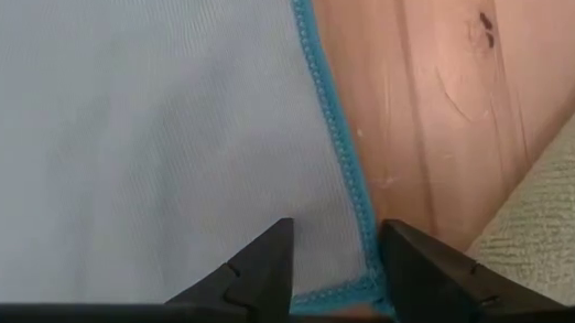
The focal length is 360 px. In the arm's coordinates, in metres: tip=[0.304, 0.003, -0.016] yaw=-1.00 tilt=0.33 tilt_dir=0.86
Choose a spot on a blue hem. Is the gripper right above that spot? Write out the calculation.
Blue hem: at (364, 290)
Spot straight below the gripper: (339, 231)
Error right in the image ~ 0.007 m
Error up in the image ~ -0.017 m
Image right, in the arm's axes = (cos(yaw), sin(yaw)) = (cos(-1.00), sin(-1.00)) = (0.540, -0.841)
Image up, in the arm's axes = (-sin(yaw), cos(yaw)) = (0.841, 0.540)
Move = error right * image right + error up * image up = 0.007 * (0.540, -0.841) + (-0.017) * (0.841, 0.540) = (-0.011, -0.015) m
New position = tip + move = (0.304, 0.003) + (-0.011, -0.015) = (0.293, -0.012) m
Distance to move = sqrt((-0.011)**2 + (-0.015)**2) = 0.019 m
Lined up (within 0.02 m)? 0.019 < 0.02, so yes
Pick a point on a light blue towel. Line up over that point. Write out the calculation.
Light blue towel: at (151, 136)
Spot straight below the gripper: (339, 231)
Error right in the image ~ -0.058 m
Error up in the image ~ 0.029 m
Image right, in the arm's axes = (cos(yaw), sin(yaw)) = (cos(-1.00), sin(-1.00)) = (0.540, -0.841)
Image up, in the arm's axes = (-sin(yaw), cos(yaw)) = (0.841, 0.540)
Move = error right * image right + error up * image up = -0.058 * (0.540, -0.841) + 0.029 * (0.841, 0.540) = (-0.007, 0.064) m
New position = tip + move = (0.304, 0.003) + (-0.007, 0.064) = (0.297, 0.067) m
Distance to move = sqrt((-0.007)**2 + 0.064**2) = 0.064 m
Lined up before the move (within 0.02 m)? 0.064 >= 0.02, so no
